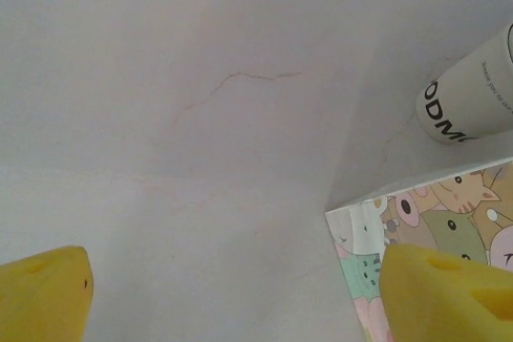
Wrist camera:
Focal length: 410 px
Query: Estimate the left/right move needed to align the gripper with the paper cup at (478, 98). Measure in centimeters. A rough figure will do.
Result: 20 right
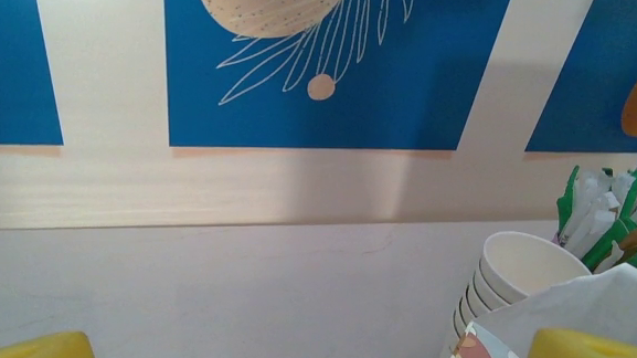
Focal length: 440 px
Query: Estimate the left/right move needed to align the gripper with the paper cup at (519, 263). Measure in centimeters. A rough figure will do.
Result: 18 right
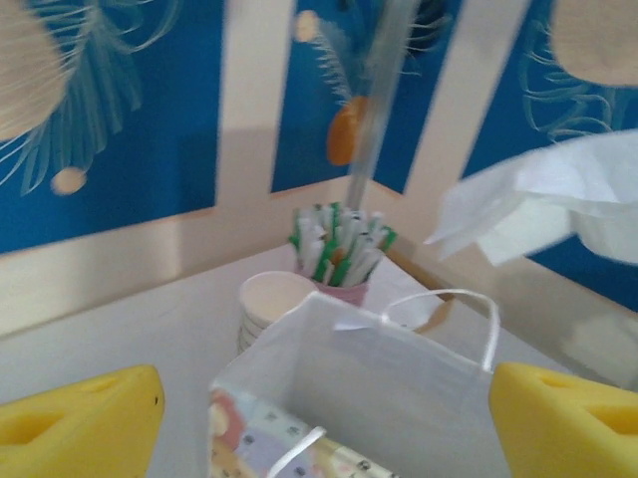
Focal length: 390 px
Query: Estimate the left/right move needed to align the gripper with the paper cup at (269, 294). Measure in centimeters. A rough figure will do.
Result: 6 left
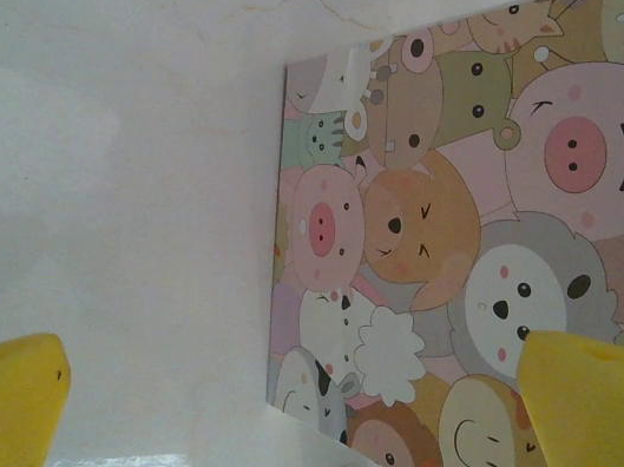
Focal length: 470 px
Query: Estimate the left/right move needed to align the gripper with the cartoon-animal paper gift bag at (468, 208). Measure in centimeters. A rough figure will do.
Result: 7 right
